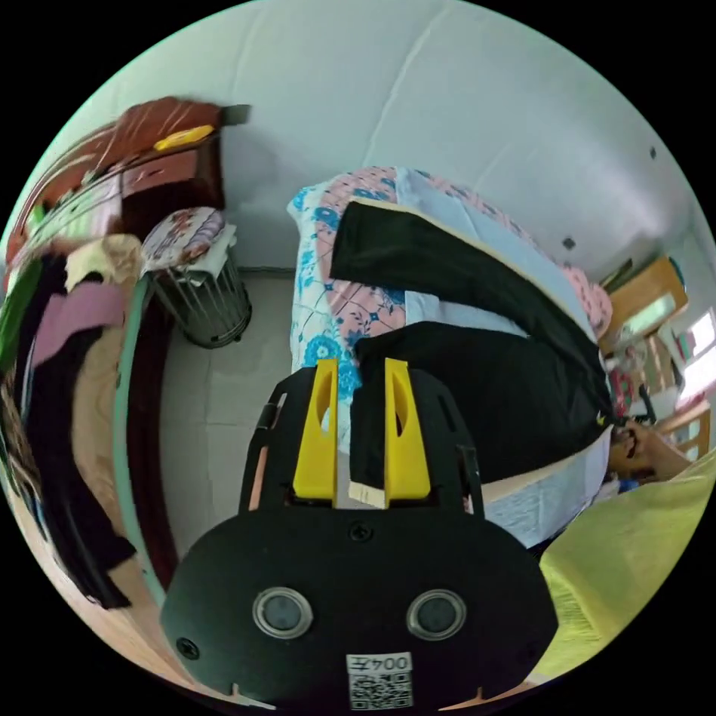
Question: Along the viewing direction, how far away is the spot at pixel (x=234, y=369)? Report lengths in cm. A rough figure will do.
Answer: Around 125 cm.

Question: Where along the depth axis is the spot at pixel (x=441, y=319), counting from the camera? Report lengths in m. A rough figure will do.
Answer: About 0.40 m from the camera.

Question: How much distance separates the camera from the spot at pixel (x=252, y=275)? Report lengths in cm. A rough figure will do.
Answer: Estimated at 154 cm.

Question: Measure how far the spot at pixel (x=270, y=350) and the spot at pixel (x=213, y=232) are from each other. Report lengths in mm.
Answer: The distance is about 828 mm.

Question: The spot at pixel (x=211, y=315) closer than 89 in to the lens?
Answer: Yes.

